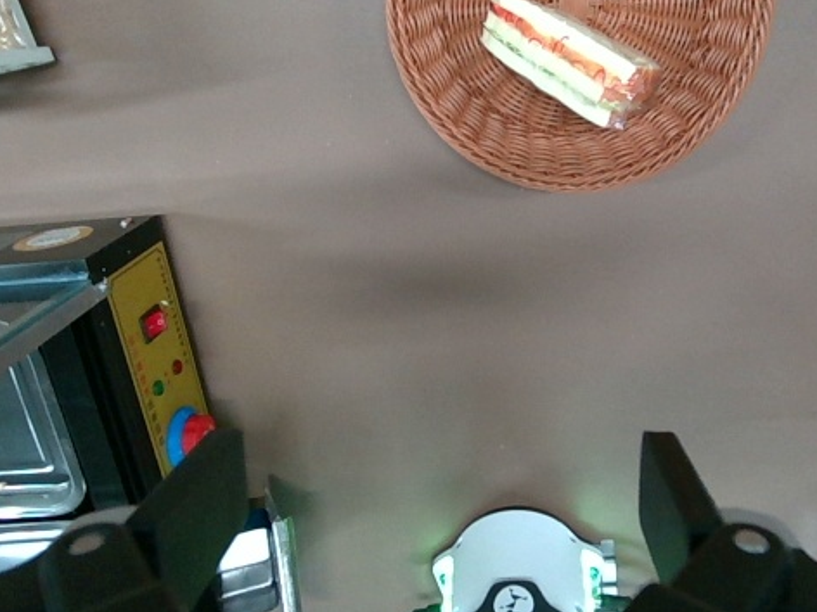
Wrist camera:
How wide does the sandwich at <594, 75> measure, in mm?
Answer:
57mm.
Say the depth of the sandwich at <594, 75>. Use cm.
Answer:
47cm.
